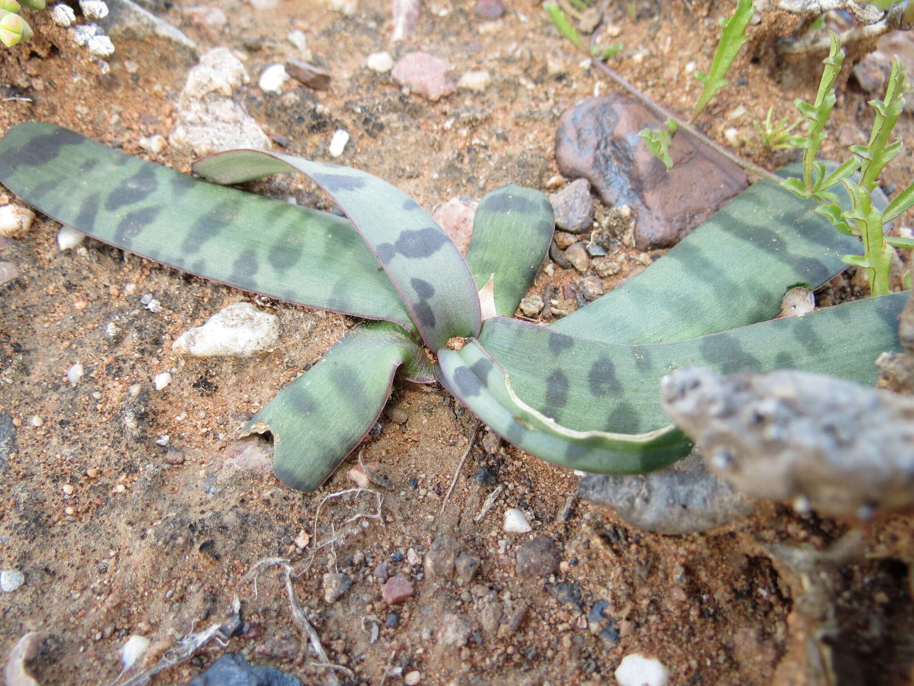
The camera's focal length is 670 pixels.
> How much is the distance from the green strap-shaped leaf at <641, 370> to the green seedling at <774, 132>? (in centimetres)
Roughly 8.1 centimeters.
> Is the camera more than 8 centimeters away from the rusty brown rock at <641, 172>?
Yes.
> Which of the green strap-shaped leaf at <641, 370> or the green seedling at <774, 132> is the shorter distance from the camera?
The green strap-shaped leaf.
> I'd like to know the distance between the rusty brown rock at <641, 172> and point <455, 107>. (in centimetres)
Roughly 5.5 centimeters.
> What's the camera's distance to point <455, 107>? (in centimetres)
Roughly 18.5 centimeters.
> What's the camera depth reading for point <559, 489>? (in centimetres)
Roughly 13.2 centimeters.
